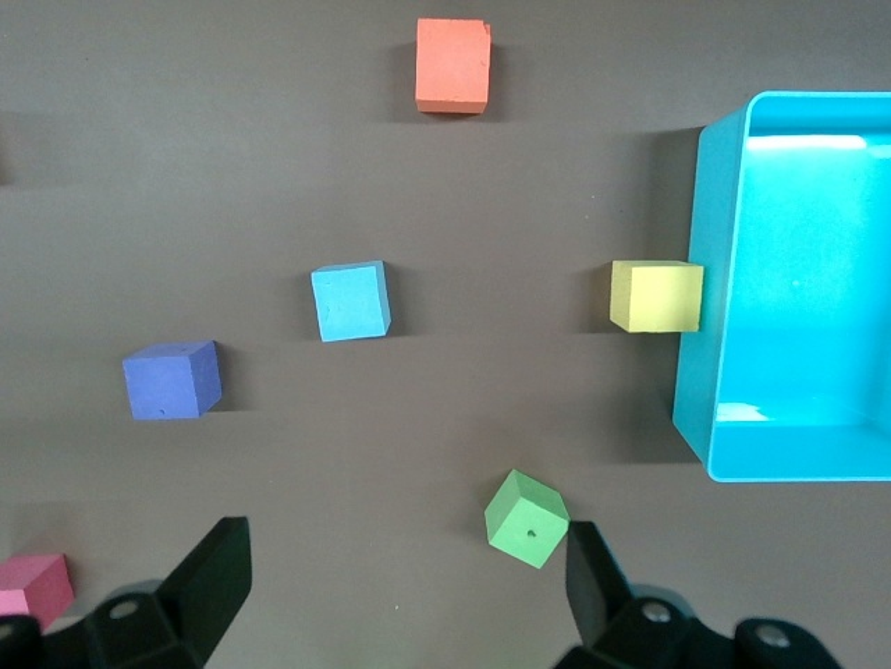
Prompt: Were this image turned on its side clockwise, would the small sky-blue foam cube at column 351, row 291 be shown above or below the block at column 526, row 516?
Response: Above.

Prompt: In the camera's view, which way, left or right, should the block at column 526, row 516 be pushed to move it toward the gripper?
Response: Left.

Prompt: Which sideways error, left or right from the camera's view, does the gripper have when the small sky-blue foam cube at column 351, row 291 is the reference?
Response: Right.

